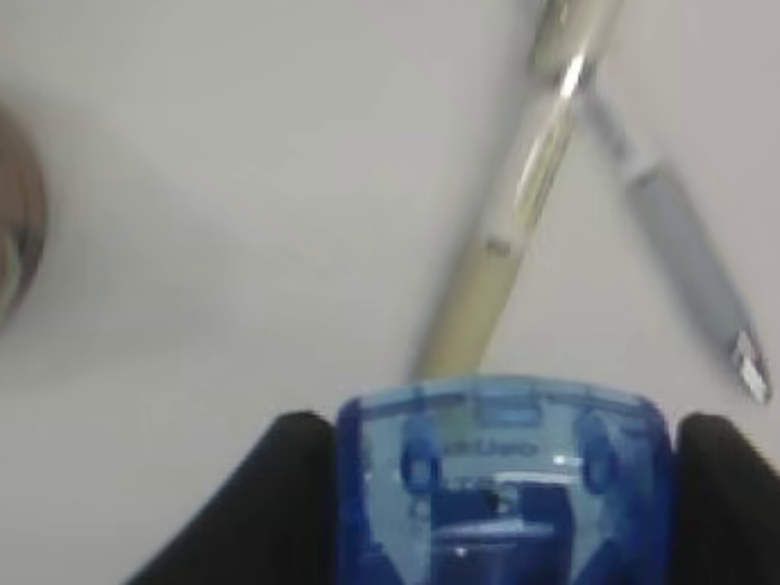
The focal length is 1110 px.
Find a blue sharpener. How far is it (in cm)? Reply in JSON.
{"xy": [504, 499], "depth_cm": 11.1}
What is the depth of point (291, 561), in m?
0.095
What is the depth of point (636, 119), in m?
0.247
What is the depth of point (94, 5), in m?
0.238
